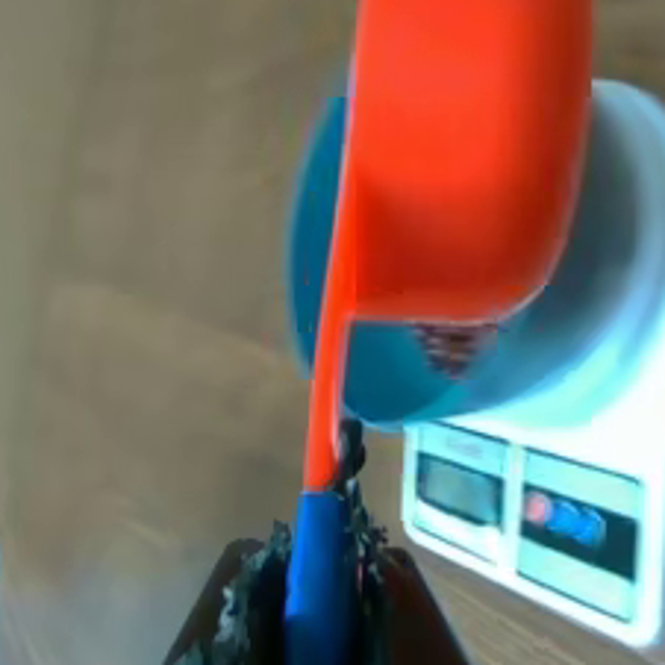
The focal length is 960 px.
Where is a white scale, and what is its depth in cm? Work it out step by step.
Pixel: (548, 475)
Edge pixels: (530, 599), (601, 80)
Size in the image = √((601 - 530)² + (599 - 80)²) = 524 px
Actual size ≈ 21.6 cm
Distance = focal length × actual size / size in the image = 960 × 21.6 / 524 = 39.6 cm
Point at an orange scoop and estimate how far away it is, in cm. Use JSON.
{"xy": [469, 63], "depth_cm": 12.2}
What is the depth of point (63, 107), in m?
1.064
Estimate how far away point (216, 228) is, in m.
0.755
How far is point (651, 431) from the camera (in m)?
0.355
